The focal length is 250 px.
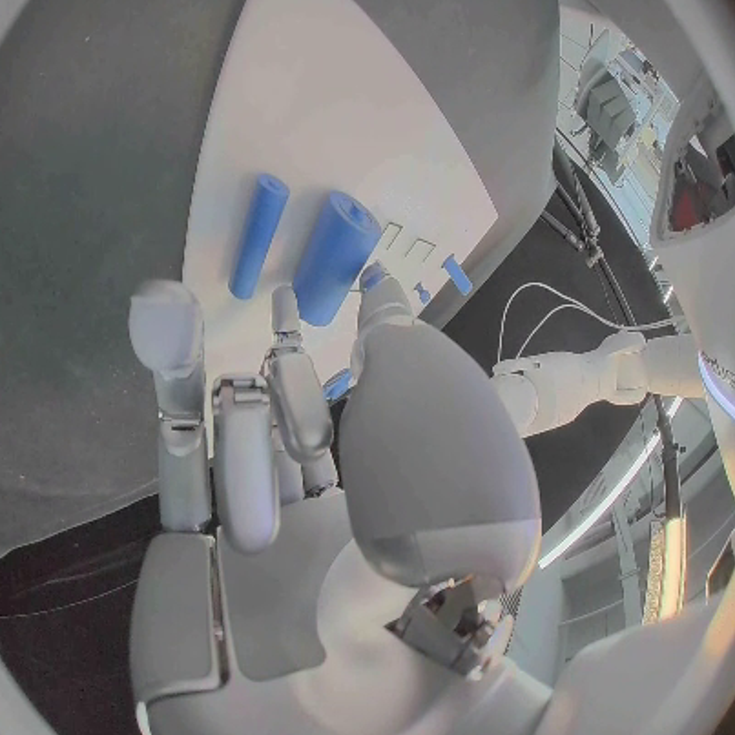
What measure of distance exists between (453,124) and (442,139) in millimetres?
12

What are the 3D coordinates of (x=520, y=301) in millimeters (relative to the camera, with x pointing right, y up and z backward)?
(486, 157, -683)

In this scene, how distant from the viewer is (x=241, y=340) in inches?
6.15

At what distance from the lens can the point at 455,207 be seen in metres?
0.207

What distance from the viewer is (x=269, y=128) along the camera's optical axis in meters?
0.070

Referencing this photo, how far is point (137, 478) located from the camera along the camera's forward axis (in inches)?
7.80

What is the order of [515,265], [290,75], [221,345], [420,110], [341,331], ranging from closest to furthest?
[290,75]
[420,110]
[221,345]
[341,331]
[515,265]

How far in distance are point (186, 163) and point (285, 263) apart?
2.87 inches

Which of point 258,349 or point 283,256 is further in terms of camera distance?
point 258,349

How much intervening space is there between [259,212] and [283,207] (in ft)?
0.033

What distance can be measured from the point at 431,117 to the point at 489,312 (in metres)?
0.724

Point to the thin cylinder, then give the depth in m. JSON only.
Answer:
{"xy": [258, 236], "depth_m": 0.088}

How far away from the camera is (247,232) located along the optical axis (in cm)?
8.8

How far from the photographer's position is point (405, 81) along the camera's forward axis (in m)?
0.086

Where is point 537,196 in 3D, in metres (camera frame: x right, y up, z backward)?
(0.359, 0.274, -0.394)

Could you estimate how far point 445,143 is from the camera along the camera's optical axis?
13.6 centimetres

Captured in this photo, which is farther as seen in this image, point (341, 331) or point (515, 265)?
point (515, 265)

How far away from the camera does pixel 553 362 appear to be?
35.1 centimetres
